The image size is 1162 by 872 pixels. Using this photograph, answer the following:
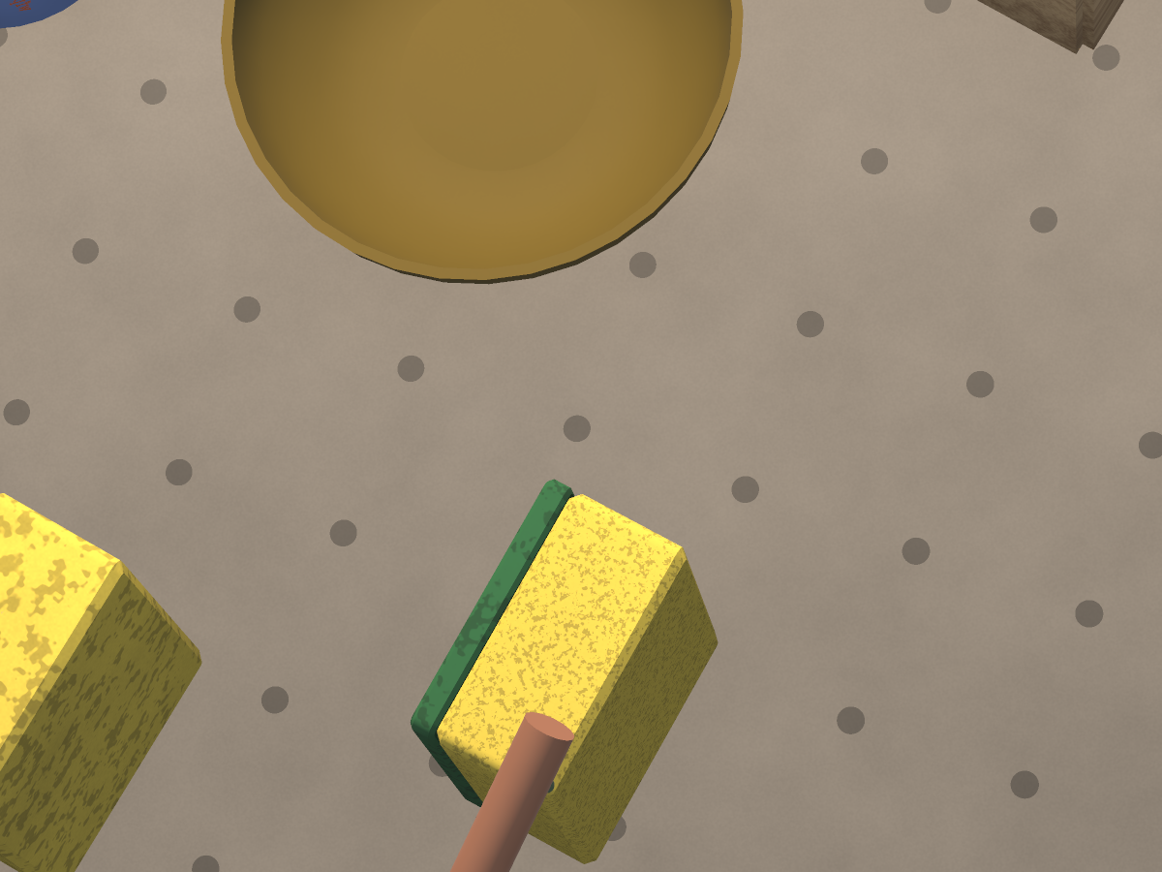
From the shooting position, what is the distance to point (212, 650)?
1.290 meters

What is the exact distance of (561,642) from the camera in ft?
3.325

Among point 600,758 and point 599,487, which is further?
point 599,487

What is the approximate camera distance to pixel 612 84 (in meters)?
1.313

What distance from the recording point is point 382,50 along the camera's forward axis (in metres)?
1.322

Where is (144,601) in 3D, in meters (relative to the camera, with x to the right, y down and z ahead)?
(-0.095, 0.036, 1.034)

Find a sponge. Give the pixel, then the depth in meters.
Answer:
(574,659), 1.012 meters

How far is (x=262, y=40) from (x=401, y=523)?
0.138m

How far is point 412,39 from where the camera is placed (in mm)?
1322

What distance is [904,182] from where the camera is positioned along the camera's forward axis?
1.302 metres

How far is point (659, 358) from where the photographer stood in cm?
129.7

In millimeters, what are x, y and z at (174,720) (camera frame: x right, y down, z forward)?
(-110, 77, 1287)

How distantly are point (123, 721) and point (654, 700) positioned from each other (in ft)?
0.390

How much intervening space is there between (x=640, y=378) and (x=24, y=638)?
32.5cm

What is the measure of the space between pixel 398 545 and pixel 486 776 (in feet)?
0.894

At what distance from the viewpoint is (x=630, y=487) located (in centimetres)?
128.9

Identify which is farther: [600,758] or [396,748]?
[396,748]
